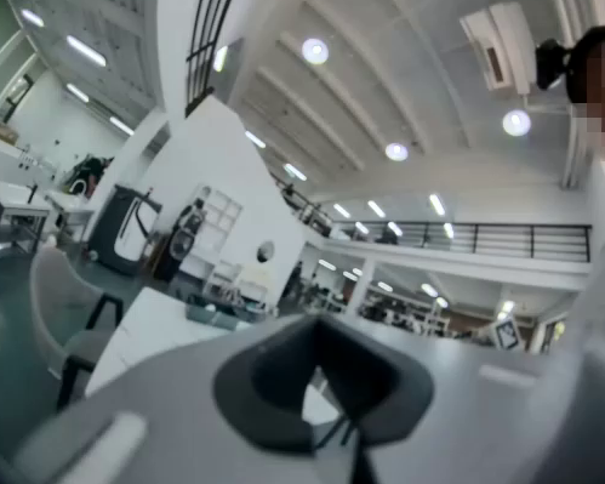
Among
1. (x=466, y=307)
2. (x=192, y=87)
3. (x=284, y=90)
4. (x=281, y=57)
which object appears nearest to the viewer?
(x=192, y=87)

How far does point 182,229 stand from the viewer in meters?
2.459

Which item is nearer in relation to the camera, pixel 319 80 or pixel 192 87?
pixel 192 87

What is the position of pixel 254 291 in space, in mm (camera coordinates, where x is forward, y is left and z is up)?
(4059, 1097, -1131)

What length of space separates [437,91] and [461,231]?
3.375m

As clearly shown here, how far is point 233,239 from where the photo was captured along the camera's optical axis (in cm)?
367.4

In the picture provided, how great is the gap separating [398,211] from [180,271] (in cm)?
811.5

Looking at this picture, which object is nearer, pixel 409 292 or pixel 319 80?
pixel 319 80

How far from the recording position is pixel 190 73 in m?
2.039

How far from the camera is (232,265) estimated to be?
3.709m

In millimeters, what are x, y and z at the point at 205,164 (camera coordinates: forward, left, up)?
(3232, 1949, 1508)

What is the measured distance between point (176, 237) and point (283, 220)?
2.368 metres

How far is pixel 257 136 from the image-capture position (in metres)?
7.187

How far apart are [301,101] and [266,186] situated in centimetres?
358.9

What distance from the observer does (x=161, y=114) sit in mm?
2049

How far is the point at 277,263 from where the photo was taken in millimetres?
4329

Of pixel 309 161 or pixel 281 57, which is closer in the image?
pixel 281 57

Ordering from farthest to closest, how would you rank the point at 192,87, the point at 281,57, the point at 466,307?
the point at 466,307, the point at 281,57, the point at 192,87

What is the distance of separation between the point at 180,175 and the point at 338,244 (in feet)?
16.154

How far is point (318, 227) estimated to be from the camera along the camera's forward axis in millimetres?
7113

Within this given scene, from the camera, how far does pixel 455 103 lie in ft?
8.835

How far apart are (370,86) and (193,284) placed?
20.632 feet

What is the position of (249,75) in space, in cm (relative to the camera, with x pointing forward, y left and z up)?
(416.7, 170.0, 495.3)
